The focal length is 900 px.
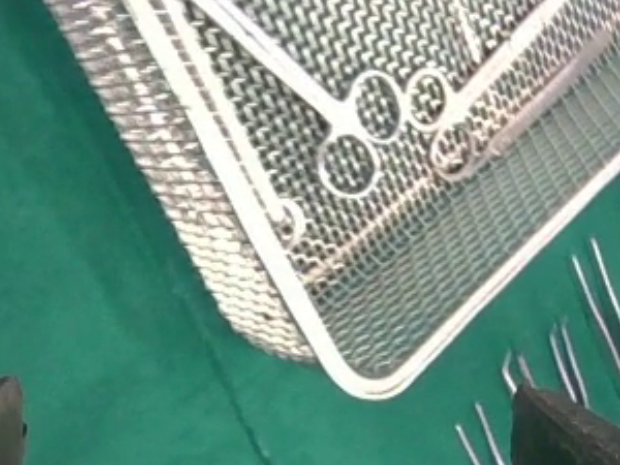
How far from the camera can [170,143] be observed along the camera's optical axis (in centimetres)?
27.2

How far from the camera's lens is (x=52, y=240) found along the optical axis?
294mm

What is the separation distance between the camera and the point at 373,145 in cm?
37.3

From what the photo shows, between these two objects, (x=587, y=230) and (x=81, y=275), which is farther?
(x=587, y=230)

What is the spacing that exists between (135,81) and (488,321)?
0.751ft

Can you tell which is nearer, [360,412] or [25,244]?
[25,244]

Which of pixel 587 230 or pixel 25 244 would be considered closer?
pixel 25 244

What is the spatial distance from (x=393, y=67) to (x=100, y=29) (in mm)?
151

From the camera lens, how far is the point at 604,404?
48.8cm

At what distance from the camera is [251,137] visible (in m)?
0.337

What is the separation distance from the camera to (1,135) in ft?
0.928

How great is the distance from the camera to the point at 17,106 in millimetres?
286

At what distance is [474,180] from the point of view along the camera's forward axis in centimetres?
40.8

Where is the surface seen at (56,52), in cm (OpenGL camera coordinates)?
(-8.3, 5.8, -29.3)

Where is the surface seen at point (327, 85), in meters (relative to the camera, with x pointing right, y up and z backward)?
(0.007, 0.057, -0.358)

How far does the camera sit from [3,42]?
0.925 ft

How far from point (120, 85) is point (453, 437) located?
9.31 inches

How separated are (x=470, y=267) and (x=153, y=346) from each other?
124 mm

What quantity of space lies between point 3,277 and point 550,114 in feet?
0.892

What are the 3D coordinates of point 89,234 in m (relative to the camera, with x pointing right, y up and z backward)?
(-0.075, -0.001, -0.302)

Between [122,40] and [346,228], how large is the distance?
0.141 m

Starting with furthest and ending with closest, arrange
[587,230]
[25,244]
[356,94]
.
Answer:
[587,230], [356,94], [25,244]

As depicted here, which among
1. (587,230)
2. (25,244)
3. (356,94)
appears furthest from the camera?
(587,230)
